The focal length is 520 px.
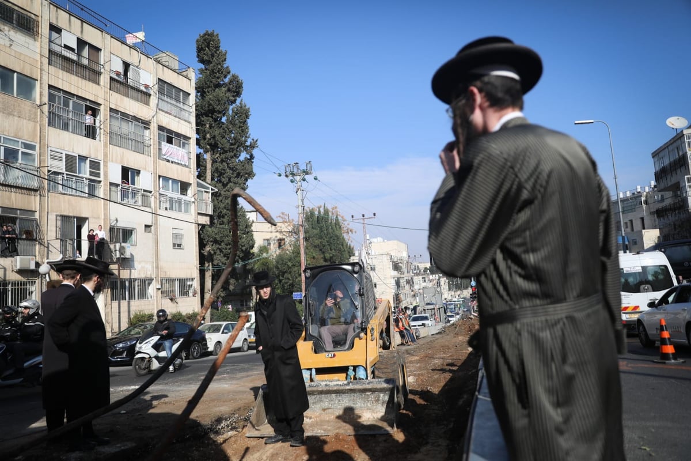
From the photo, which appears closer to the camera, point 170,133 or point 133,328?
point 133,328

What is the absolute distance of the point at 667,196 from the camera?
6266 cm

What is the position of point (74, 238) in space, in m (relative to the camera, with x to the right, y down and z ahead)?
(-13.37, 0.38, 25.50)

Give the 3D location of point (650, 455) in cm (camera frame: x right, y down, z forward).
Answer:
(252, 186, 427)

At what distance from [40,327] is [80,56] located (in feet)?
64.4

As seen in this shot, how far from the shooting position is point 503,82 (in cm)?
183

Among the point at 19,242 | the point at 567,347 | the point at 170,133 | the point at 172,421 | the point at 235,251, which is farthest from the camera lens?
the point at 170,133

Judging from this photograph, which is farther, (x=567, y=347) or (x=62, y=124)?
(x=62, y=124)

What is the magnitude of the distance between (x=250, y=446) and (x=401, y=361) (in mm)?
2989

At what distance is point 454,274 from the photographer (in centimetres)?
171

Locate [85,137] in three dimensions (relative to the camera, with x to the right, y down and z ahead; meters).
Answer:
(-13.65, -4.88, 27.12)

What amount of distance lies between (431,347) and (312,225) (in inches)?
2045

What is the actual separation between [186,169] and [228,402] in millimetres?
28145

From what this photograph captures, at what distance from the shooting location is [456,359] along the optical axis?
13781mm

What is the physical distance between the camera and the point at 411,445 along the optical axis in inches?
239

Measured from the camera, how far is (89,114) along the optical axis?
27.5m

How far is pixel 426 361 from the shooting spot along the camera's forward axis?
1419 cm

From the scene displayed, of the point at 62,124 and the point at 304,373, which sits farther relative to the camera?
the point at 62,124

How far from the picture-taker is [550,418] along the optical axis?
1576mm

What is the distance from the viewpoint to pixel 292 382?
21.3 feet

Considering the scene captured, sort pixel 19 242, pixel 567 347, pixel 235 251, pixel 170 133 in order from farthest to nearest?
pixel 170 133 > pixel 19 242 > pixel 235 251 > pixel 567 347

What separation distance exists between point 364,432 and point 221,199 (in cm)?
3534

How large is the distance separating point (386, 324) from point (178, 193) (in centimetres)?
2436
